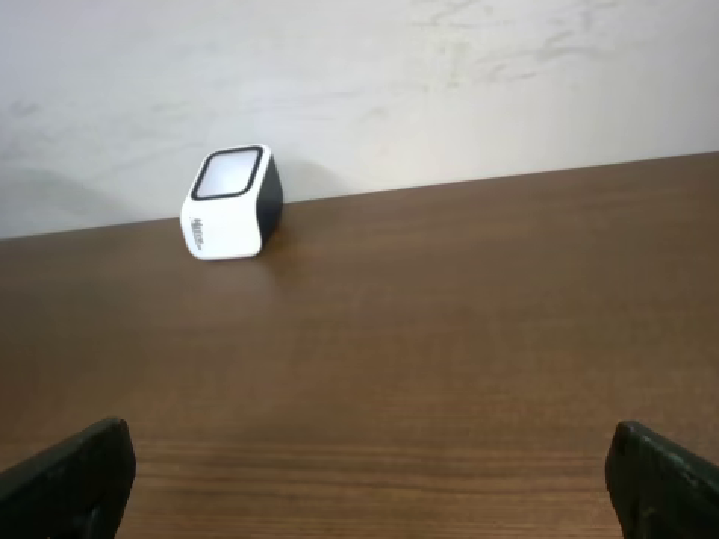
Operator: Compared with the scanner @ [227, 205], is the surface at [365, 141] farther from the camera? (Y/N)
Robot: Y
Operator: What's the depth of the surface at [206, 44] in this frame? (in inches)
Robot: 22.2 inches
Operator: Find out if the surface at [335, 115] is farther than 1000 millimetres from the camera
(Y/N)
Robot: N
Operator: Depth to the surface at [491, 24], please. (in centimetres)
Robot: 51.1 centimetres
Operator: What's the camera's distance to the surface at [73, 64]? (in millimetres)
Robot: 600 millimetres
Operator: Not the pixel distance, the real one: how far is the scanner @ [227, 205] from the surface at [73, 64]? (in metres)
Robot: 0.291 metres
